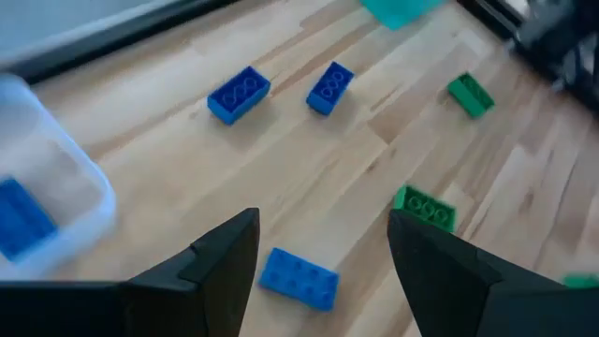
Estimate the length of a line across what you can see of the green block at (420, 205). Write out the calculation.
Real size ≈ 6.9 cm
Edge pixels: (397, 195), (454, 220)
Size in the image = √((454 - 397)² + (220 - 195)²) = 62 px
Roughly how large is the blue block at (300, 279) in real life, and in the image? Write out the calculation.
Real size ≈ 6.5 cm
Edge pixels: (266, 265), (335, 293)
Size in the image = √((335 - 266)² + (293 - 265)²) = 74 px
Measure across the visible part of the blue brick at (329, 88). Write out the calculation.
Real size ≈ 3.2 cm
Edge pixels: (318, 81), (341, 96)
Size in the image = √((341 - 318)² + (96 - 81)²) = 27 px
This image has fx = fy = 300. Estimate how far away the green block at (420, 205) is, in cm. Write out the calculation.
Depth = focal length × real size / size in the image = 300 × 6.9 / 62 = 33.4 cm
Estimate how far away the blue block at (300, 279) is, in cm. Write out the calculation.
Depth = focal length × real size / size in the image = 300 × 6.5 / 74 = 26.4 cm
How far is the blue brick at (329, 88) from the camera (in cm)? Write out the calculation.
Depth = focal length × real size / size in the image = 300 × 3.2 / 27 = 35.6 cm
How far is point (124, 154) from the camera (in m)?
0.282
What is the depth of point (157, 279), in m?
0.059
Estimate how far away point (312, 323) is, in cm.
26.7
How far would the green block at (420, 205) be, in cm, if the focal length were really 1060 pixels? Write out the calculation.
Depth = focal length × real size / size in the image = 1060 × 6.9 / 62 = 118.0 cm
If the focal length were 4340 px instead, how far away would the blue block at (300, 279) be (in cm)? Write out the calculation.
Depth = focal length × real size / size in the image = 4340 × 6.5 / 74 = 381.2 cm
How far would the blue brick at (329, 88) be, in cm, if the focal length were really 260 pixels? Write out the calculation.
Depth = focal length × real size / size in the image = 260 × 3.2 / 27 = 30.8 cm
